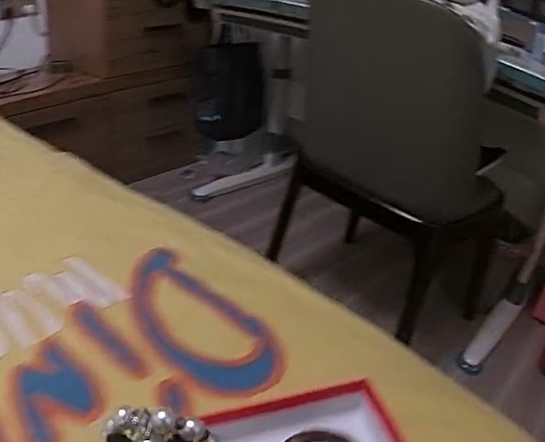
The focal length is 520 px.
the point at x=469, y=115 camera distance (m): 0.92
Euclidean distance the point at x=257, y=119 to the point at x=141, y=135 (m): 0.42
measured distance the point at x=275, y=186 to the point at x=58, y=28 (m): 1.02
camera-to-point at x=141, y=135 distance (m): 1.84
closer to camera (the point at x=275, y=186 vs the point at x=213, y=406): point at x=213, y=406
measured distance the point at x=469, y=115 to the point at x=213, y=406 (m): 0.74
